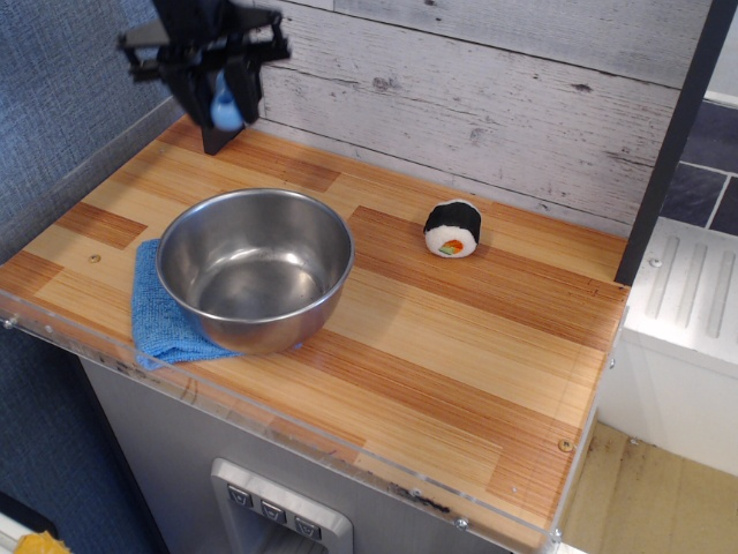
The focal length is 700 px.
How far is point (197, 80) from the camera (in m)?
0.45
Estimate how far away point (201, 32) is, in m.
0.40
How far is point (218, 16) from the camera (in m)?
0.41
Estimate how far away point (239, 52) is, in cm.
41.3
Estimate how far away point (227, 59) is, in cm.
41.7
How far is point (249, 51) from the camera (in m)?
0.42
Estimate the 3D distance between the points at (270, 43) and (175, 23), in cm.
5.6
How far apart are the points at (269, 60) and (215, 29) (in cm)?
3.7
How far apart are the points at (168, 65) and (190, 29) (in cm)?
3.1
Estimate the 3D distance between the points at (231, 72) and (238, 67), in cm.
0.6
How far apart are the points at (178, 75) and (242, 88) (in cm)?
3.8
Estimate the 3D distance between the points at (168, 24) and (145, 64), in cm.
4.3
